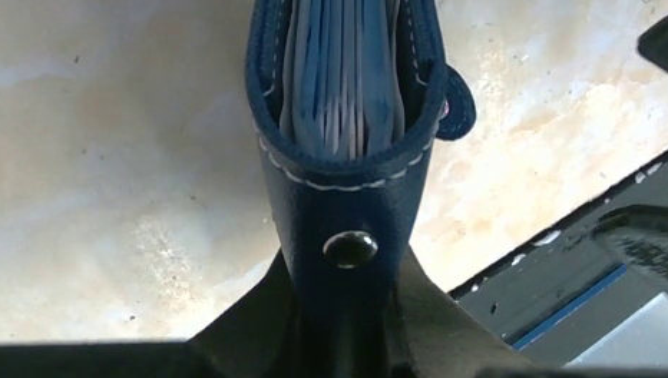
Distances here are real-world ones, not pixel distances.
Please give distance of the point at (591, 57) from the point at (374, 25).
0.162 metres.
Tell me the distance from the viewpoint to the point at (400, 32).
0.085 metres.
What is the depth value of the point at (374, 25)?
0.084 metres.
